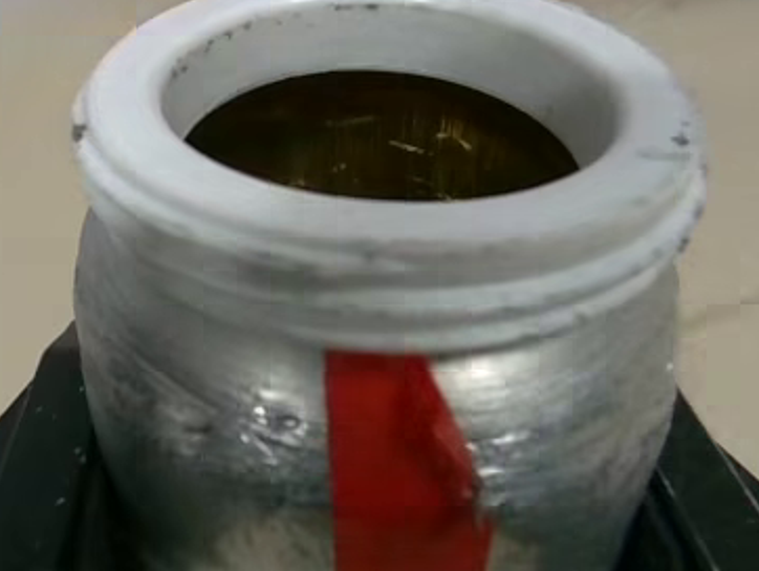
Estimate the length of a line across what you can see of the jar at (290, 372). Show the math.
Physical size ≈ 4.4 cm
Opposite edges: (84, 372), (671, 372)
Size in pixels = 671 − 84 = 587 px
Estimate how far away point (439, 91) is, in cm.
6.9
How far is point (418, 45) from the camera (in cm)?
6.7
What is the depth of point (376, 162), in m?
0.074
